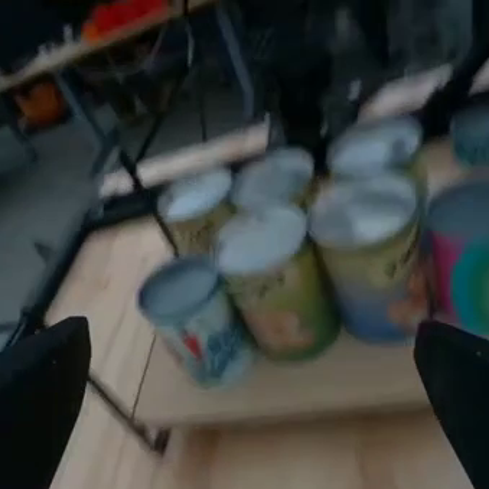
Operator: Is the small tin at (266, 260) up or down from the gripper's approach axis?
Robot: down
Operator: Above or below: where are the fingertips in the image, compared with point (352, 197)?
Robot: below
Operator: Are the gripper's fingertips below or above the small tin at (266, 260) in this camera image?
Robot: below
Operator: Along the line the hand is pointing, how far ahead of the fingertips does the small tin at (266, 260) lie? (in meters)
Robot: 0.179 meters
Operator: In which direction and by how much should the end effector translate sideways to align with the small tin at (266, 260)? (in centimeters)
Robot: 1.7 centimeters right
